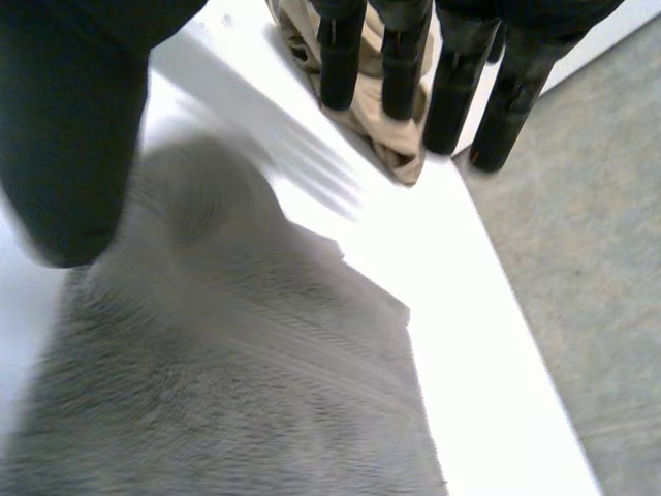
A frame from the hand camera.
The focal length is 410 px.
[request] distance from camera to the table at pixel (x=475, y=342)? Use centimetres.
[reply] 43.0 centimetres
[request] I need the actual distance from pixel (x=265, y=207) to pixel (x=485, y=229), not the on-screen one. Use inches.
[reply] 23.6 inches
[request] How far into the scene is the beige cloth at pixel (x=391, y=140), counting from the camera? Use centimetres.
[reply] 42.7 centimetres
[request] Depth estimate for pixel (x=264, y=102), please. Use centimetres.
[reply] 34.9 centimetres
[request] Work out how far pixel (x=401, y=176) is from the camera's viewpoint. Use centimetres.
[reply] 48.0 centimetres
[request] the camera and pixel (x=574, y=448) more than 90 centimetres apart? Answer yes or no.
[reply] No
